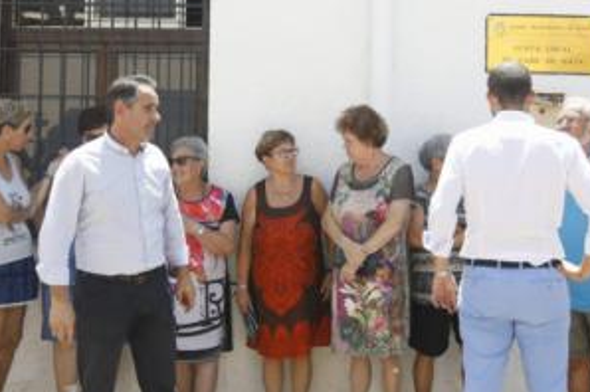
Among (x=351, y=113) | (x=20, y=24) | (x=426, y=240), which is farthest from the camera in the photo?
(x=20, y=24)

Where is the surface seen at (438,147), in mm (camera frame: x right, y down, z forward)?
(786, -268, 4944)

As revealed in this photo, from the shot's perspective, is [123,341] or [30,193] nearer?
[123,341]

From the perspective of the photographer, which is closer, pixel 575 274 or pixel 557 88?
pixel 575 274

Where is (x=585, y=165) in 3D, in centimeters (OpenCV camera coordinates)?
(118, -13, 367)

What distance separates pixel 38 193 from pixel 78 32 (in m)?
1.18

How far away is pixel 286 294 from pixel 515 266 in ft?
5.46

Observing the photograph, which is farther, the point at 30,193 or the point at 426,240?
the point at 30,193

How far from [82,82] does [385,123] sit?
6.76 ft

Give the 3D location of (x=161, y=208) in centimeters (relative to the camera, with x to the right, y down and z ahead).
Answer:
(-61, 6, 417)

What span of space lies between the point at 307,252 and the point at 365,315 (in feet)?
1.52

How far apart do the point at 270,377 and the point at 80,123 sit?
1775 millimetres

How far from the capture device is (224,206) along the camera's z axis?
5.05m

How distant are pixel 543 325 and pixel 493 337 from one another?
0.20 metres

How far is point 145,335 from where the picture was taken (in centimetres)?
417

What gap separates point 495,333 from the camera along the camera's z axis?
12.2 feet

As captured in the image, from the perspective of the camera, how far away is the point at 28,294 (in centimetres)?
504

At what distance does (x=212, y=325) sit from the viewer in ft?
16.5

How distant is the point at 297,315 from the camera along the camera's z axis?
5009mm

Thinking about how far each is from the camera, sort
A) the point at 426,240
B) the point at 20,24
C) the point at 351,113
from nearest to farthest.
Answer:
the point at 426,240, the point at 351,113, the point at 20,24

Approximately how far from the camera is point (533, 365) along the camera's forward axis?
12.1ft

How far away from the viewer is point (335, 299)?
494 cm

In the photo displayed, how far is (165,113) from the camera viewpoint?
5.68 meters
